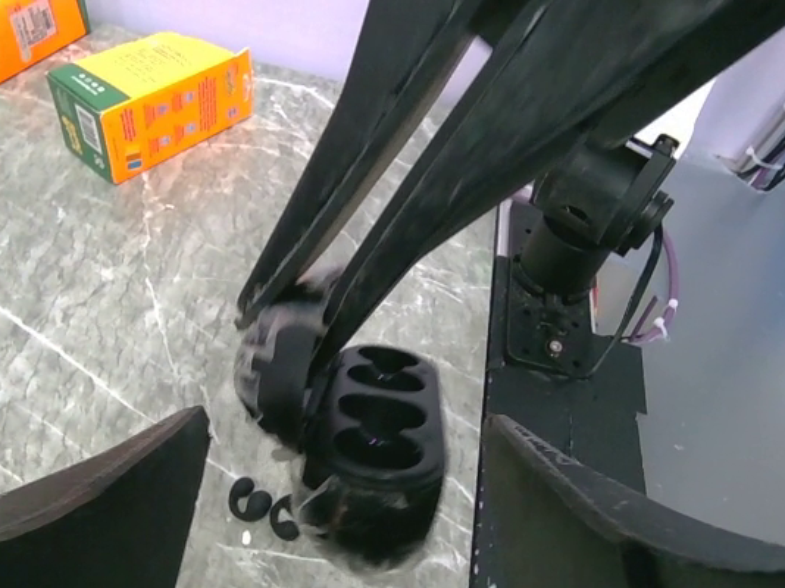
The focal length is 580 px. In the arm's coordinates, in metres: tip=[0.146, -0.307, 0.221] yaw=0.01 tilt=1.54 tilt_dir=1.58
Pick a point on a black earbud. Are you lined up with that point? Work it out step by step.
Black earbud: pixel (243, 488)
Spot straight below the gripper: (344, 424)
Gap right in the picture ≈ -0.041 m
Gap up in the picture ≈ 0.070 m, ignoring height (the point only appears below the landing spot because of the viewpoint)
Picture right, in the arm's axes = (cos(yaw), sin(yaw)) = (cos(0.01), sin(0.01)) = (1.000, 0.010)
Picture up, in the arm's axes = (-sin(yaw), cos(yaw)) = (-0.010, 1.000)
Move = gap right * picture right + gap up * picture up = -0.041 * (1.000, 0.010) + 0.070 * (-0.010, 1.000) = (-0.042, 0.070) m
Target = tip + move = (0.146, -0.307) + (-0.042, 0.070) = (0.104, -0.237) m
Distance to move = sqrt((-0.042)^2 + 0.070^2) = 0.082 m
Lined up (within 0.02 m)? 0.082 >= 0.02, so no
